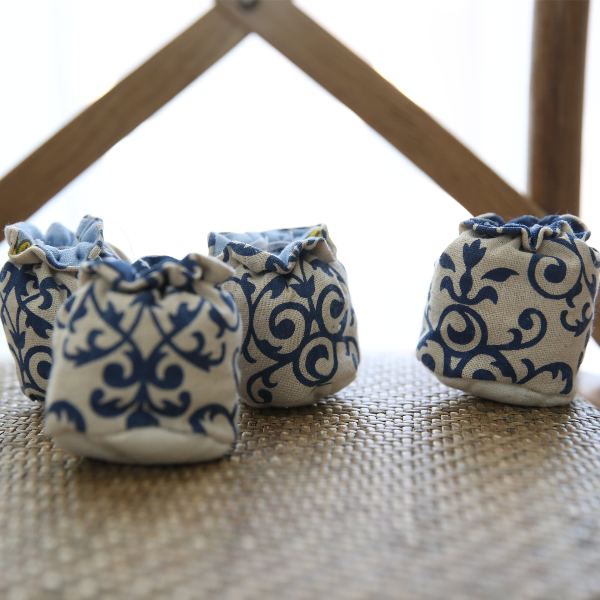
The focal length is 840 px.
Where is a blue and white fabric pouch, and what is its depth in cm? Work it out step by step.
Position in the image: (147, 362)
Opposite edges: (114, 459), (187, 256)
Size in the image = √((187 − 114)² + (459 − 256)²) = 216 px
True size ≈ 6.5 cm
Distance from the camera = focal length × true size ÷ size in the image = 840 × 6.5 ÷ 216 = 25.3 cm
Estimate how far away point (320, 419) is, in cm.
30.5
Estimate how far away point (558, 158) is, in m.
0.354
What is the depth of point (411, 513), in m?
0.242
